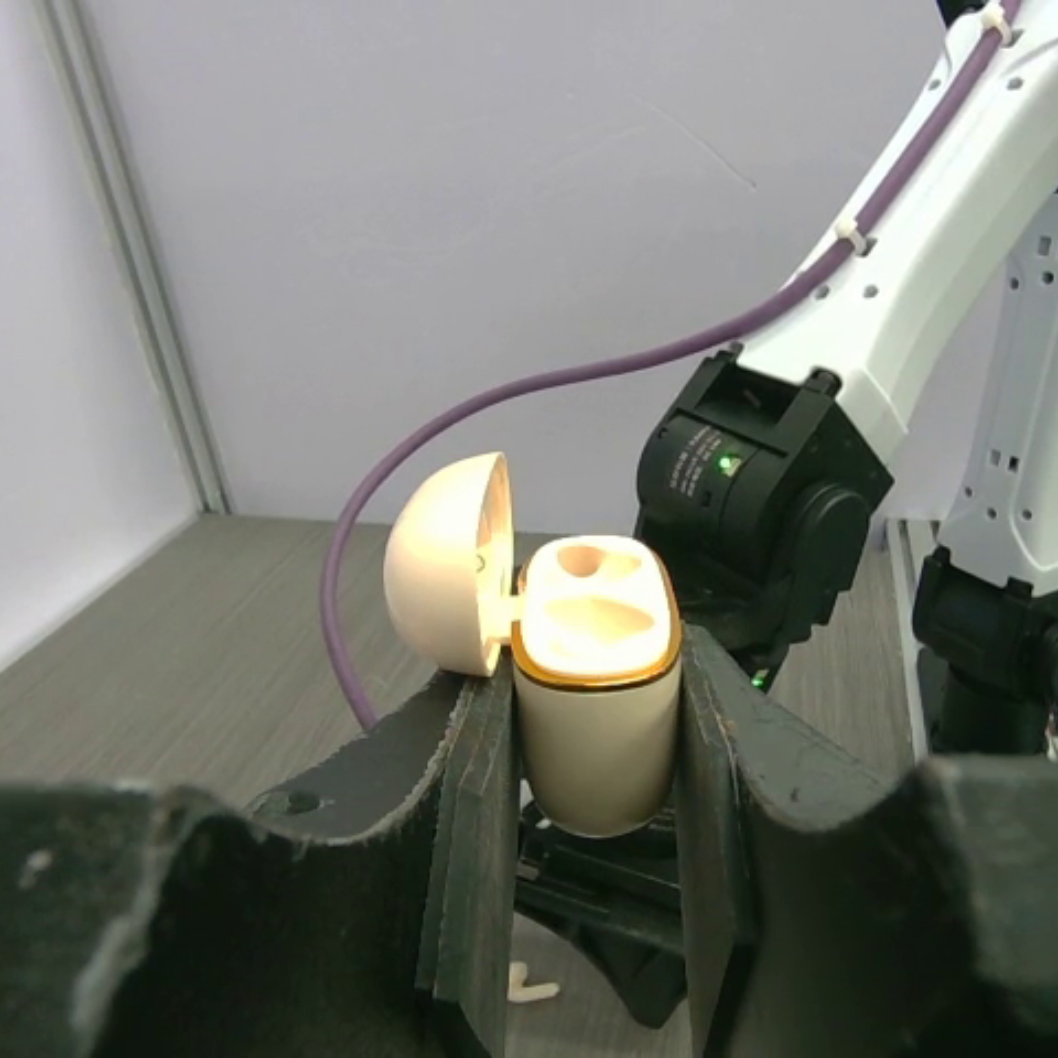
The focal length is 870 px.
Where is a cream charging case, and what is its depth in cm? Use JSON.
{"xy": [594, 629], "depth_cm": 11.6}
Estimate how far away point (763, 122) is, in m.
0.68
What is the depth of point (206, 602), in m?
0.77
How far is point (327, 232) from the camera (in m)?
0.79
